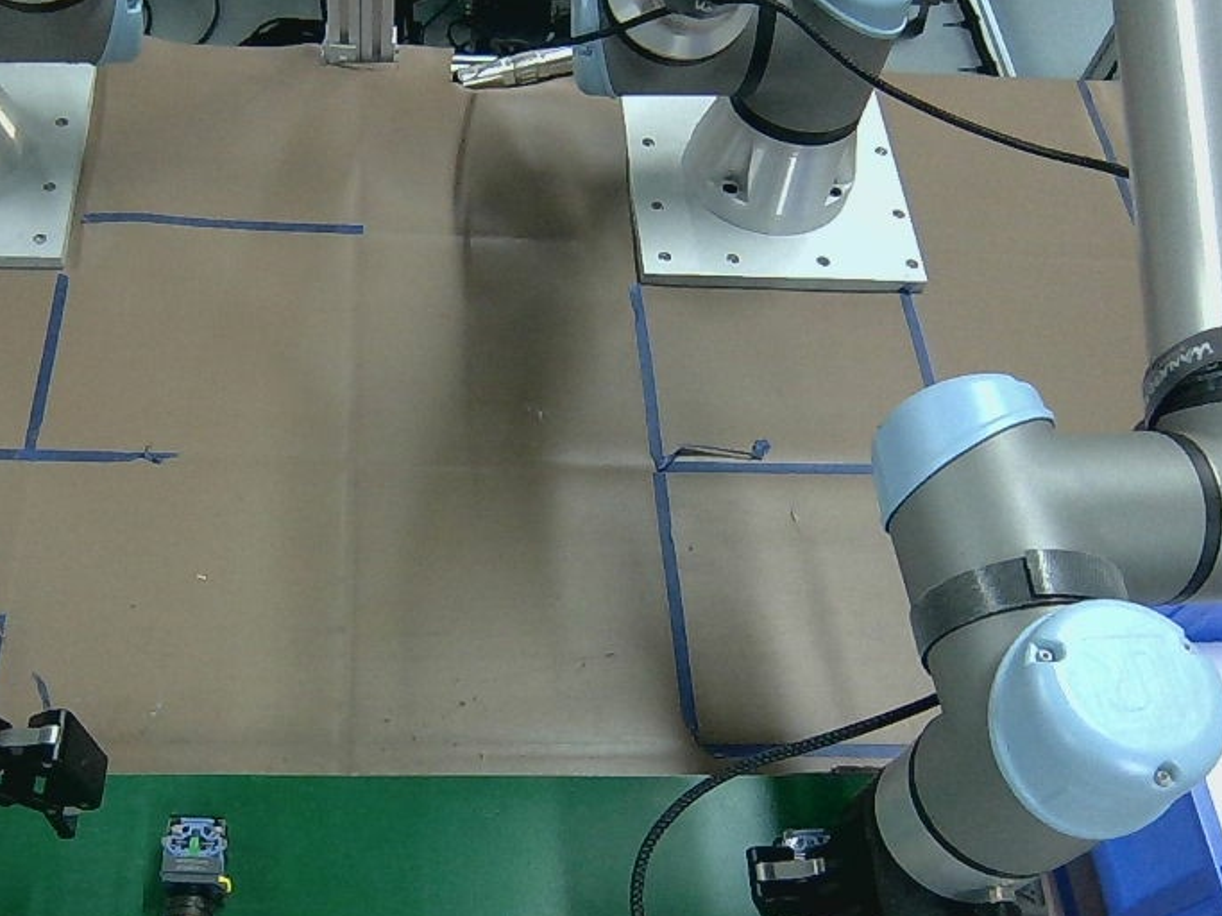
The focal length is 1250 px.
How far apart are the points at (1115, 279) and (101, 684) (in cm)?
92.5
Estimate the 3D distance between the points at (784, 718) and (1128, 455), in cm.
41.0
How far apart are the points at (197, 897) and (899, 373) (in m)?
0.707
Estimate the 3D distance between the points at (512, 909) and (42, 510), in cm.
46.7
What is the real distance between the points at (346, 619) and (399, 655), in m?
0.049
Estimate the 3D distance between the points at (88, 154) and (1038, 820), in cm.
96.6
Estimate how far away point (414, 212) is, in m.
1.105
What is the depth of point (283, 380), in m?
1.005
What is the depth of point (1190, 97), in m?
0.533
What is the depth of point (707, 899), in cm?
74.6
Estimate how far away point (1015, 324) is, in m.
1.084
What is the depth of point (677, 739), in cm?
87.0
